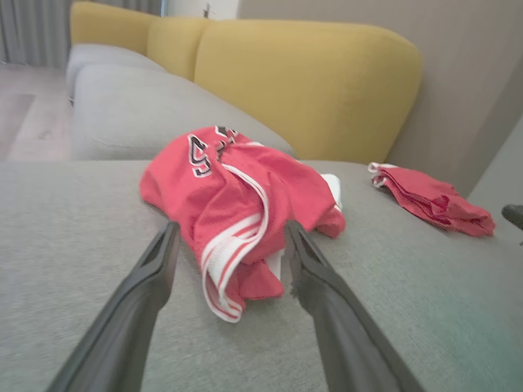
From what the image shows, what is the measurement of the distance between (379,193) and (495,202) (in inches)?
28.75

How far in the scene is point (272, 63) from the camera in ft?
3.105

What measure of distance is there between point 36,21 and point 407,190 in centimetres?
356.8

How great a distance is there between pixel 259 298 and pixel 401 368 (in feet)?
0.497

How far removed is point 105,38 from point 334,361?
2852 millimetres

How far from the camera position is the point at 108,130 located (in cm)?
53.9

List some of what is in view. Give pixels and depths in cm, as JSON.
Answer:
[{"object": "yellow backrest", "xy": [306, 82], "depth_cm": 81.8}]

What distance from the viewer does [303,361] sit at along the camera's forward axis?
6.84 inches

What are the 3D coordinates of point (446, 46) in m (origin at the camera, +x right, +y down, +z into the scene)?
(0.525, -0.429, 0.816)

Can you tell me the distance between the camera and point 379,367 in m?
0.060

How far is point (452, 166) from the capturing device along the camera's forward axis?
82.1 cm

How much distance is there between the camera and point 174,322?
0.165 m

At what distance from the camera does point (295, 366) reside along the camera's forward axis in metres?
0.169

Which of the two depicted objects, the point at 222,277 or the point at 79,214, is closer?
the point at 222,277

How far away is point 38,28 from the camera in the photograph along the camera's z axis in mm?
2403

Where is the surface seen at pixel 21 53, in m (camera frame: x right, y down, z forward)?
(-2.422, -1.456, 2.407)

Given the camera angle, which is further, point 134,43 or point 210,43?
point 134,43

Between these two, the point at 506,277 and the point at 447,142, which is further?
the point at 447,142
